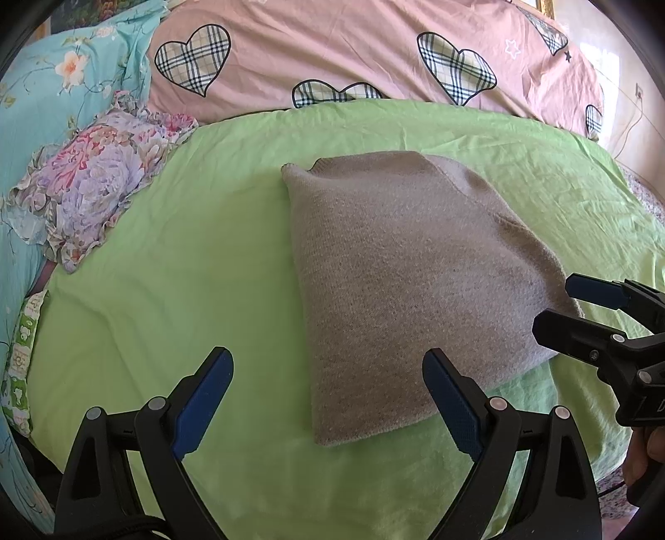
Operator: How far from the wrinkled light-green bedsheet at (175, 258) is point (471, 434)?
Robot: approx. 31.2 centimetres
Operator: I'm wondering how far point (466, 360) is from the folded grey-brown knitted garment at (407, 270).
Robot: approx. 7.1 centimetres
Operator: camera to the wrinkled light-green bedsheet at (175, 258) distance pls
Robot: approx. 26.4 centimetres
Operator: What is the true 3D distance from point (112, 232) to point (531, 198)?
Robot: approx. 68.9 centimetres
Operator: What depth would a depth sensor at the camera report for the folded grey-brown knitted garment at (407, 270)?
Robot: approx. 16.5 centimetres
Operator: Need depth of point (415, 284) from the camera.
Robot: approx. 15.9 centimetres
